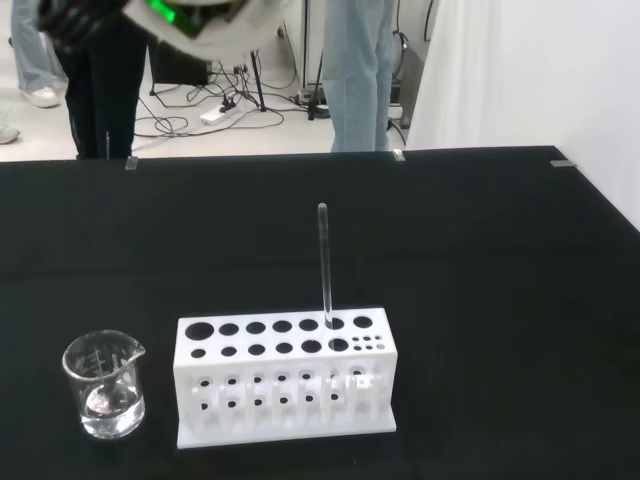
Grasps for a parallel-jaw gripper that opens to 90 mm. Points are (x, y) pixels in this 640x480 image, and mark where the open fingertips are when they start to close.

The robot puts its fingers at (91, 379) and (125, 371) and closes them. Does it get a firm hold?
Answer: No

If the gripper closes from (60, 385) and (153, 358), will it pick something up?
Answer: Yes

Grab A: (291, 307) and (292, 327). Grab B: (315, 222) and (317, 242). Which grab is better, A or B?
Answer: B

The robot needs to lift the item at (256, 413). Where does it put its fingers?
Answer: [[307, 221], [310, 244]]

